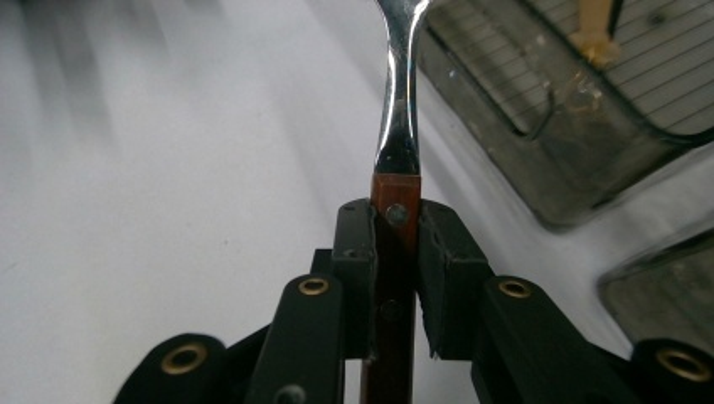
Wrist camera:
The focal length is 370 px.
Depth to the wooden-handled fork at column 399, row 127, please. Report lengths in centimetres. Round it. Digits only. 8
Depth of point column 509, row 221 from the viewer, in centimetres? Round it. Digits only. 16
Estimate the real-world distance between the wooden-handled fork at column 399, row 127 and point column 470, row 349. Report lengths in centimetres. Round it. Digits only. 5
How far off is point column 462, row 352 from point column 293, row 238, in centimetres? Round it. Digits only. 11
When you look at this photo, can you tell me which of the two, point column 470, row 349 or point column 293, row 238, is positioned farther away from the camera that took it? point column 293, row 238
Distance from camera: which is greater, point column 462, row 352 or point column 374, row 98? point column 374, row 98
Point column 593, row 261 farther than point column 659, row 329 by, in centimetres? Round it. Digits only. 3
